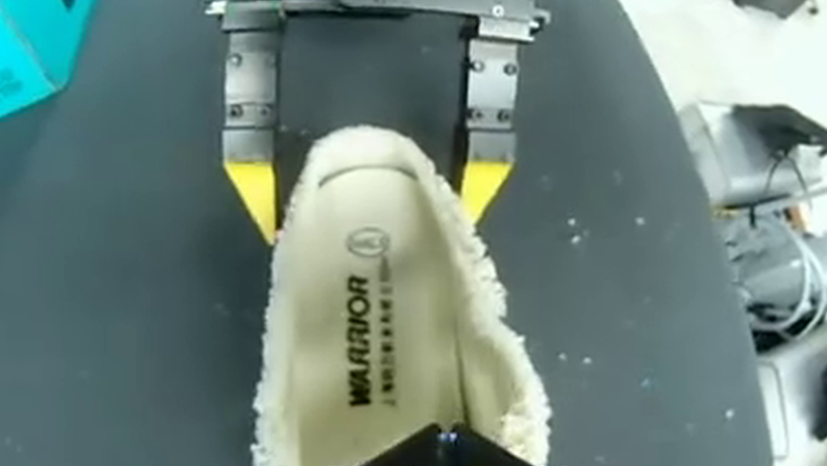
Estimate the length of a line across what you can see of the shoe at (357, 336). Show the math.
Real size ~ 9.1 cm
Opposite edges: (261, 376), (497, 280)
Apparent size = sqrt((497 - 261)**2 + (376 - 280)**2) = 255 px
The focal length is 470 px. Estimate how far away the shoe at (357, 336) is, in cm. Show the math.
Depth = focal length * real size / apparent size = 470 * 9.1 / 255 = 16.8 cm
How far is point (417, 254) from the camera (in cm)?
18.7
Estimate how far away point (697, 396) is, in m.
0.229
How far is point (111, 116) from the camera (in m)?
0.210
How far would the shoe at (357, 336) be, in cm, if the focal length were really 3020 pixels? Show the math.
Depth = focal length * real size / apparent size = 3020 * 9.1 / 255 = 107.8 cm
